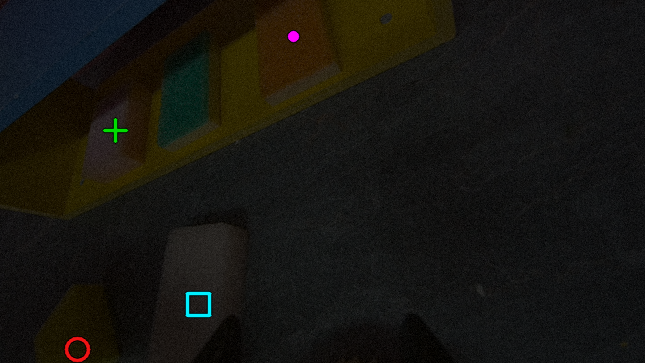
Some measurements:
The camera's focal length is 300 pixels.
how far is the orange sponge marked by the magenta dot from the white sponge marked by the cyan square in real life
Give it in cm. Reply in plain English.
Going straight from the white sponge marked by the cyan square to the orange sponge marked by the magenta dot covers 21.5 centimetres.

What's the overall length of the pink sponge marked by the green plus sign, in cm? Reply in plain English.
Lengthwise, the pink sponge marked by the green plus sign comes in at around 11.6 centimetres.

